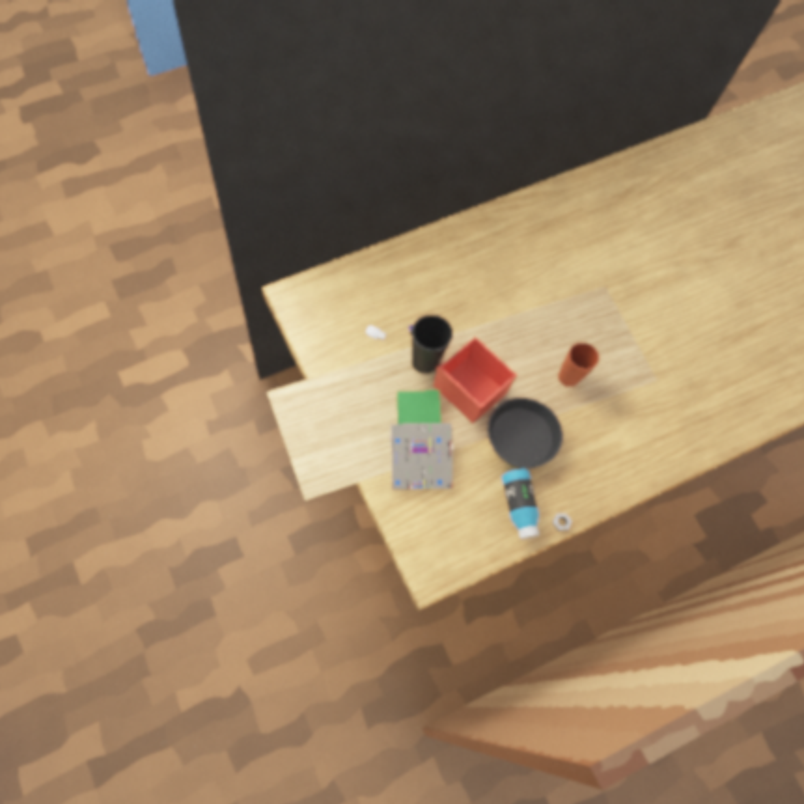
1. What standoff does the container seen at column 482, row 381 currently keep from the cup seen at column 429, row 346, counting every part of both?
11 millimetres.
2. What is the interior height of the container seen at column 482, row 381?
69 millimetres.
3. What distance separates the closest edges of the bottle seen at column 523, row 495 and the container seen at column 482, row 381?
108 millimetres.
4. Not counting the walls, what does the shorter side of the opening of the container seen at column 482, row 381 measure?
82 millimetres.
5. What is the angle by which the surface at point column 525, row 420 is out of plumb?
89 deg.
